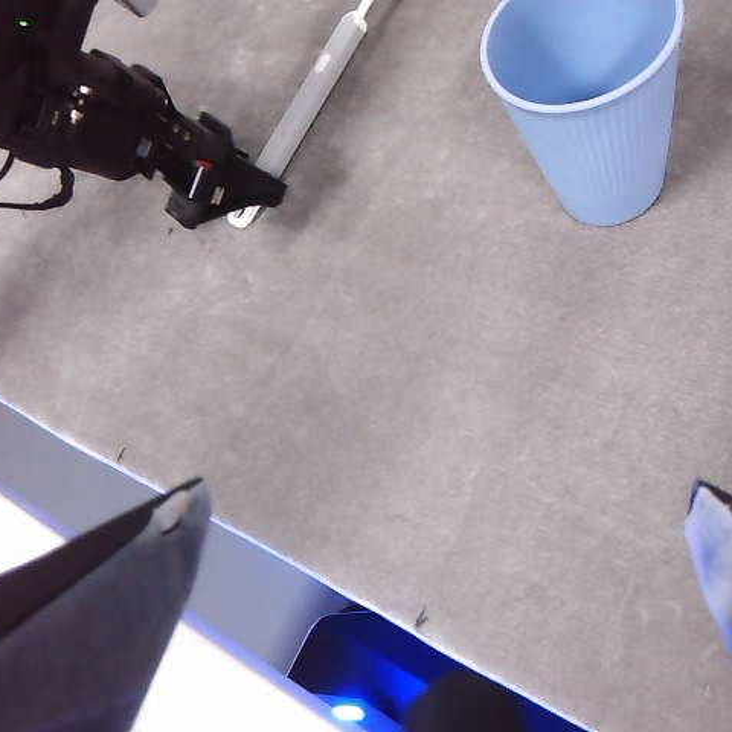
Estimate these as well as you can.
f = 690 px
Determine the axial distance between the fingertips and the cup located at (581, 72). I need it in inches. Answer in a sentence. Ignoring sideways offset, the cup located at (581, 72) is ahead of the fingertips along the tool axis by 10.0 inches.
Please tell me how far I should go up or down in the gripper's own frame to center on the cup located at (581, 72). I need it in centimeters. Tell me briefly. The gripper should go 8.3 centimeters up.
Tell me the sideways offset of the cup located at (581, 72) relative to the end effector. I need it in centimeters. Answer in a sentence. The TCP must translate sideways to align with the cup located at (581, 72), by 6.4 centimeters right.
